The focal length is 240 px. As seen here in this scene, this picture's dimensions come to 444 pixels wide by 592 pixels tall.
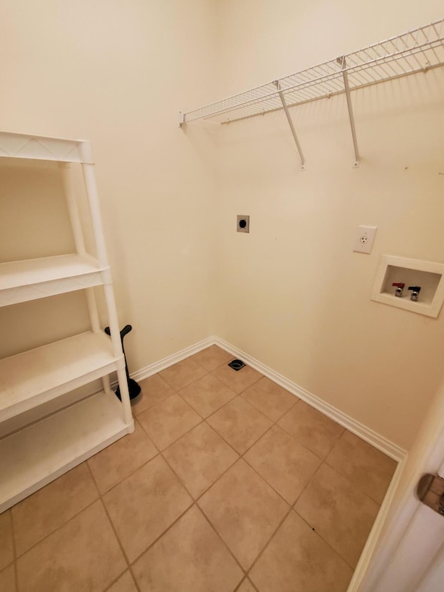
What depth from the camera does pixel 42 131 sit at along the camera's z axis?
1045mm

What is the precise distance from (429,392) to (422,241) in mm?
679

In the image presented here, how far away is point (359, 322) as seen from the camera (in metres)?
1.23

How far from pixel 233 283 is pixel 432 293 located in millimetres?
1176

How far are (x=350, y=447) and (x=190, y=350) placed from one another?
125 centimetres

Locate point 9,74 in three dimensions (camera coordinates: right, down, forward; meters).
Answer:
(-0.82, -0.86, 0.93)

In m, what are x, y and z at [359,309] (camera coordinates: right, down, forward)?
(0.70, 0.07, 1.22)

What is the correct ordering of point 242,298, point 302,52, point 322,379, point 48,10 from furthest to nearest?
point 242,298
point 322,379
point 302,52
point 48,10

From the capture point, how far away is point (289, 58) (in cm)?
118

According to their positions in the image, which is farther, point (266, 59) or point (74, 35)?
point (266, 59)

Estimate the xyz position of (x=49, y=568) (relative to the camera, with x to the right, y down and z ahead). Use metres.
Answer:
(-0.61, 0.97, 0.86)

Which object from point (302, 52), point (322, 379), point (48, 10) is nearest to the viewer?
point (48, 10)

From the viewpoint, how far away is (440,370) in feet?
3.42

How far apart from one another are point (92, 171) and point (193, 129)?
2.91 ft

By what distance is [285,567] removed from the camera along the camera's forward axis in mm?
877

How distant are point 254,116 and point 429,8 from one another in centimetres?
79

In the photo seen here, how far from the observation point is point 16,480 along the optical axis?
3.47ft

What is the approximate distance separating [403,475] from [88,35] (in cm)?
220

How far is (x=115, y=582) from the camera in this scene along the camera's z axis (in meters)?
0.83

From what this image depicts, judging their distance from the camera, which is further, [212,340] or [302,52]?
[212,340]

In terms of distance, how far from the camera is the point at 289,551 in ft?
3.00

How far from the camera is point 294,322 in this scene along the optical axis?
1523 mm

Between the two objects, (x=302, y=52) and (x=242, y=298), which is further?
(x=242, y=298)
